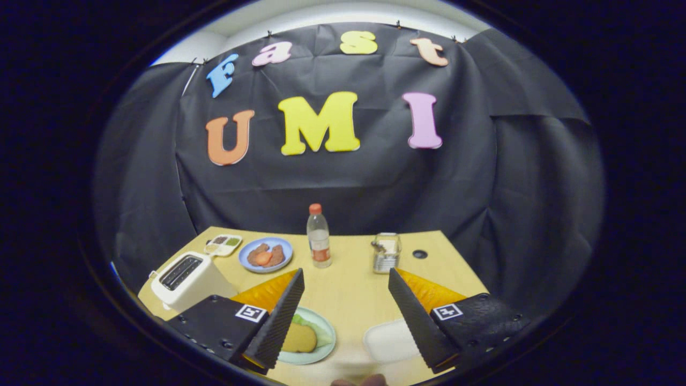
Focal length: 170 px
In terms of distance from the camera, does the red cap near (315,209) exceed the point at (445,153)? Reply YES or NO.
NO
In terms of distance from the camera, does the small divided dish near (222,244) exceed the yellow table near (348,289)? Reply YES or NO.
YES
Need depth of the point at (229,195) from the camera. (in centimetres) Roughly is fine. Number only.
76
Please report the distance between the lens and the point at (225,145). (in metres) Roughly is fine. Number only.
0.70
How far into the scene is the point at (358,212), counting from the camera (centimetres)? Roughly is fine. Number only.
81
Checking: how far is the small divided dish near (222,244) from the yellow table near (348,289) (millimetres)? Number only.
565
